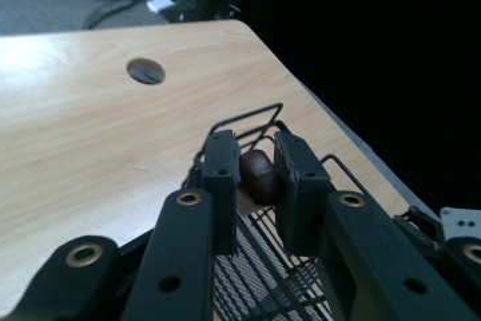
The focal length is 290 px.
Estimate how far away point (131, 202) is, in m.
0.277
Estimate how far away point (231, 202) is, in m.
0.083
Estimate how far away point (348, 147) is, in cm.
46.0
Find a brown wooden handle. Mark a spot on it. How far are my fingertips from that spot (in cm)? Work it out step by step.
Where the fingertips would meet: at (261, 165), depth ≈ 11.2 cm
Brown wooden handle: at (259, 175), depth ≈ 9.9 cm
Forward = object depth - fingertip depth = 9.9 - 11.2 = -1.3 cm
Right of the fingertips ≈ -0.1 cm
Down from the fingertips ≈ 0.3 cm
Distance = √(forward² + right² + down²) = √((-1.3)² + (-0.1)² + 0.3²) = 1.3 cm
